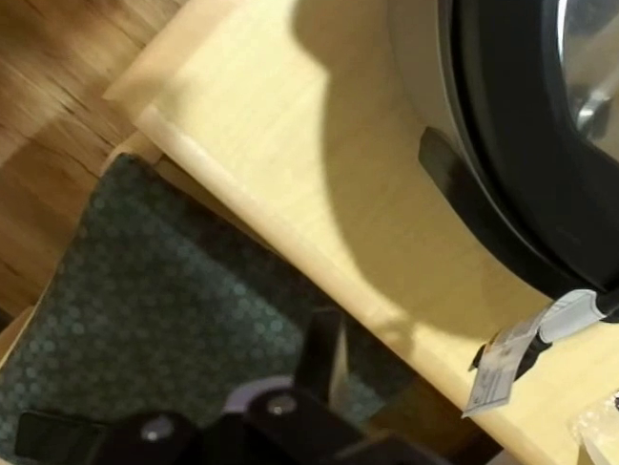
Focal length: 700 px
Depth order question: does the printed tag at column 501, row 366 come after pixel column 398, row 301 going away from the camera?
no
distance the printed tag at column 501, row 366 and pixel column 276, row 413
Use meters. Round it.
About 0.21 m.
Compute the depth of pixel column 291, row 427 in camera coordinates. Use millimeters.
111 mm.
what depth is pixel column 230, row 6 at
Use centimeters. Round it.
Roughly 47 cm from the viewpoint.
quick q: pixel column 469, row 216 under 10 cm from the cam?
no
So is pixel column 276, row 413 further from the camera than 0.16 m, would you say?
no
